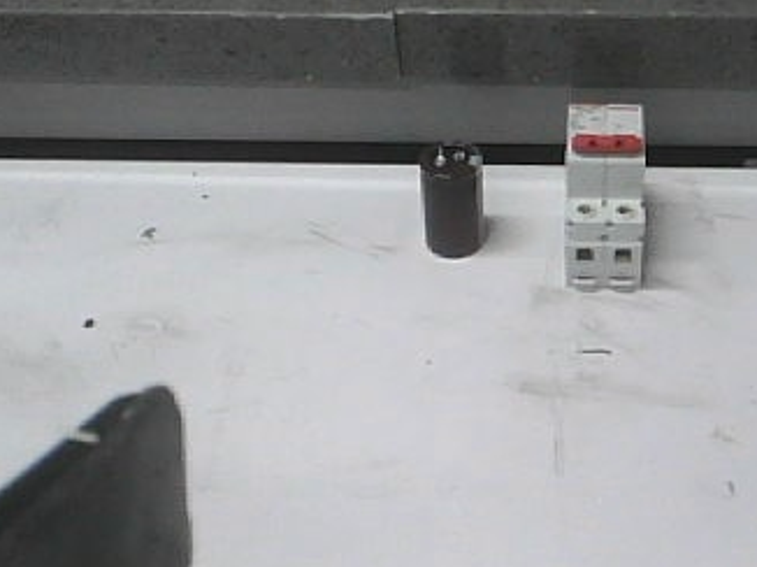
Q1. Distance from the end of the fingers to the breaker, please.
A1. 39.7 cm.

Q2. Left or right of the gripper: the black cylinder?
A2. Left.

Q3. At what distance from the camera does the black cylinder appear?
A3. 52.9 cm.

